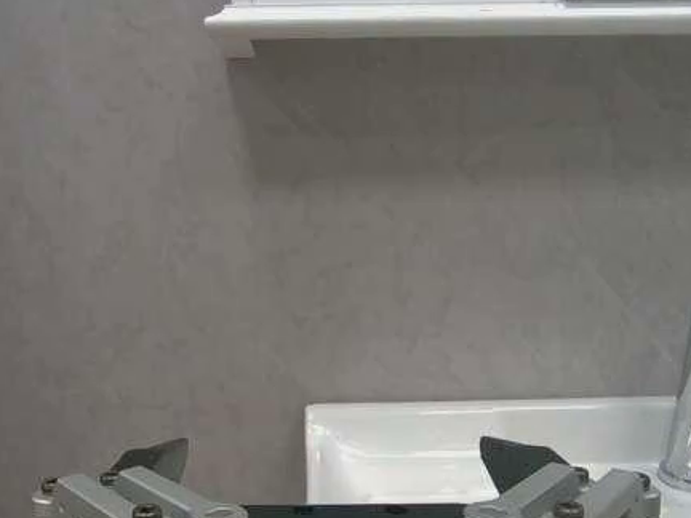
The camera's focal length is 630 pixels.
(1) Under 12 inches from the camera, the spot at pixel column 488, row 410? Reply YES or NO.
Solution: NO.
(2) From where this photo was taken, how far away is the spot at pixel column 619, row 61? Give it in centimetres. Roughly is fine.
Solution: ~66 centimetres.
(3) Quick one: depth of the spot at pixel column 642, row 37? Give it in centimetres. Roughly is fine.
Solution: ~66 centimetres.
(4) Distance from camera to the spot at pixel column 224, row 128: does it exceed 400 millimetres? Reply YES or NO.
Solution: YES.
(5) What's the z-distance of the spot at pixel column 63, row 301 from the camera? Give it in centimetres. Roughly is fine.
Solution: ~66 centimetres.
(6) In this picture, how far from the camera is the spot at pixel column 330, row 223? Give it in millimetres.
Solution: ~666 millimetres.
